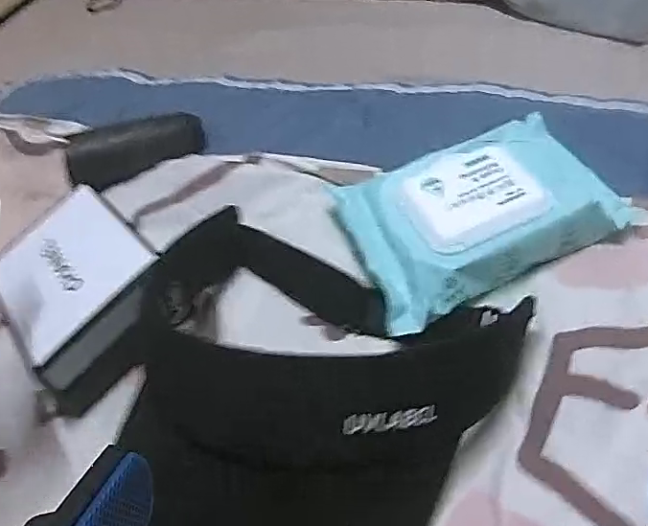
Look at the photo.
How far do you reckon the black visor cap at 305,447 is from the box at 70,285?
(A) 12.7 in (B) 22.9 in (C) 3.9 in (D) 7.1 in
D
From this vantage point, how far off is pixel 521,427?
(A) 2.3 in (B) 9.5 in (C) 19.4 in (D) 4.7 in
B
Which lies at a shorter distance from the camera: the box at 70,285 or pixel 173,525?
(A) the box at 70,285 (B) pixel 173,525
B
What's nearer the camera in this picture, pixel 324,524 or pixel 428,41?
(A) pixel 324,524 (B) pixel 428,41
A
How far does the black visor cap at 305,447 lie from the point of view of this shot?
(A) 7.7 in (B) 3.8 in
A
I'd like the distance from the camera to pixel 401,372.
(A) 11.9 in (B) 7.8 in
B
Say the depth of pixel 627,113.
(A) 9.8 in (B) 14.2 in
B
